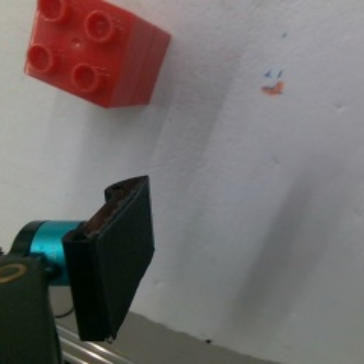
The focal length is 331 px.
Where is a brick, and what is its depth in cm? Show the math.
Location: (97, 50)
Opposite edges: (32, 29), (158, 72)
Size in the image = √((158 - 32)² + (72 - 29)²) = 133 px
Real size ≈ 4.5 cm
Distance = focal length × real size / size in the image = 331 × 4.5 / 133 = 11.2 cm
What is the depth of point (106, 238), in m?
0.071
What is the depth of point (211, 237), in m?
0.156
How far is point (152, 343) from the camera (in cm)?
17.5
